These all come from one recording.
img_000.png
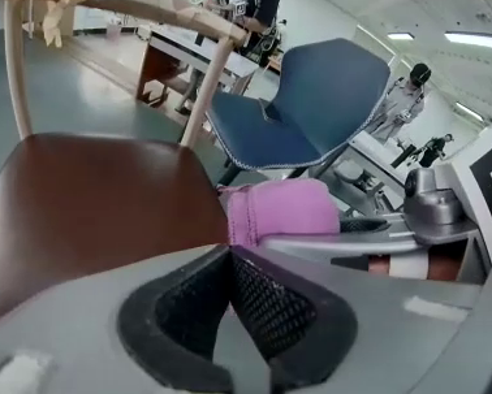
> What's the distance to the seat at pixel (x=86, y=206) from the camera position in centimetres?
23.5 cm
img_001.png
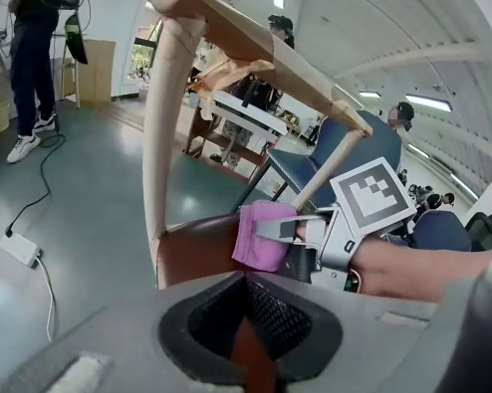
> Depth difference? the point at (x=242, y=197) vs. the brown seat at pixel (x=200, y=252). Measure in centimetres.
51.6 cm
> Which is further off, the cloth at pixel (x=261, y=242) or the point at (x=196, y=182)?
the point at (x=196, y=182)
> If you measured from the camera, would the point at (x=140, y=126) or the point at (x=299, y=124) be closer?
the point at (x=140, y=126)
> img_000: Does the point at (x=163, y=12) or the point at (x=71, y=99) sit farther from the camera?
the point at (x=71, y=99)
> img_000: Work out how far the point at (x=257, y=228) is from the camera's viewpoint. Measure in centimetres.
15.1 cm
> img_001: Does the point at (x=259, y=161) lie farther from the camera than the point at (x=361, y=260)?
yep
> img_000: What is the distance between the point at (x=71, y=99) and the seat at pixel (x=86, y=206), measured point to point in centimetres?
107.1 cm
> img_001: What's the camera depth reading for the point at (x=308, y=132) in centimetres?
425.1 cm
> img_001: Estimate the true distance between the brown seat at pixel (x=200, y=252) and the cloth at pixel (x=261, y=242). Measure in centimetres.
8.9 cm
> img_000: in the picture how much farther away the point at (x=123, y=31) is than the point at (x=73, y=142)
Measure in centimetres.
183.5 cm
